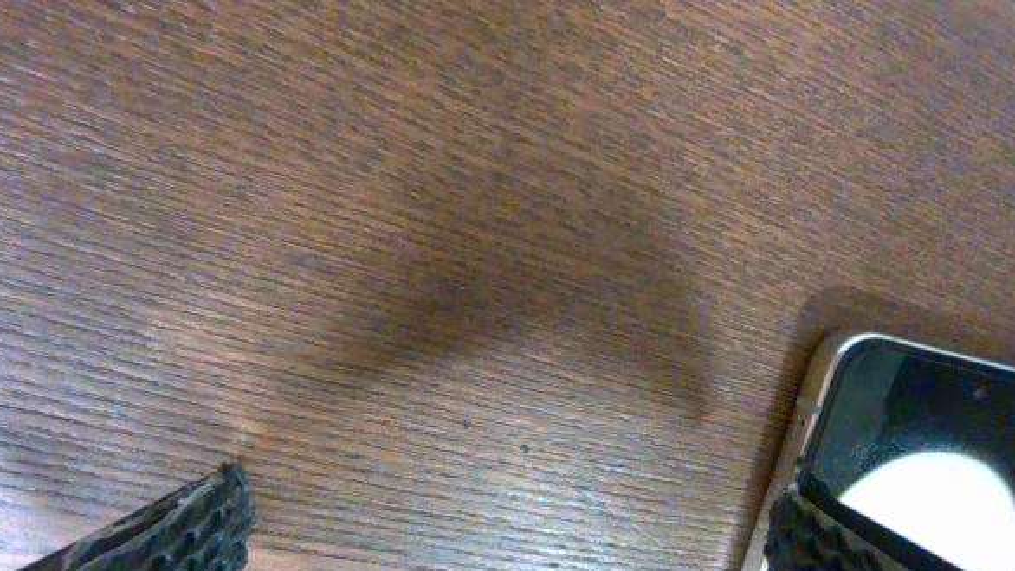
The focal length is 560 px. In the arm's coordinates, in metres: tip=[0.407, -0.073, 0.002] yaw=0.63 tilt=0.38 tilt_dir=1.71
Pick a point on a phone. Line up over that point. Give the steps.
Phone: at (929, 440)
Spot straight below the gripper: (503, 480)
Error right in the picture ~ 0.093 m
Error up in the picture ~ 0.003 m
Picture right, in the arm's axes = (cos(yaw), sin(yaw)) = (cos(0.63), sin(0.63)) = (0.808, 0.589)
Picture up, in the arm's axes = (-sin(yaw), cos(yaw)) = (-0.589, 0.808)
Move = error right * picture right + error up * picture up = 0.093 * (0.808, 0.589) + 0.003 * (-0.589, 0.808) = (0.073, 0.057) m
Goal = tip + move = (0.407, -0.073) + (0.073, 0.057) = (0.480, -0.016) m
Distance to move = sqrt(0.073**2 + 0.057**2) = 0.093 m
Already lined up (within 0.02 m)? 0.093 >= 0.02, so no
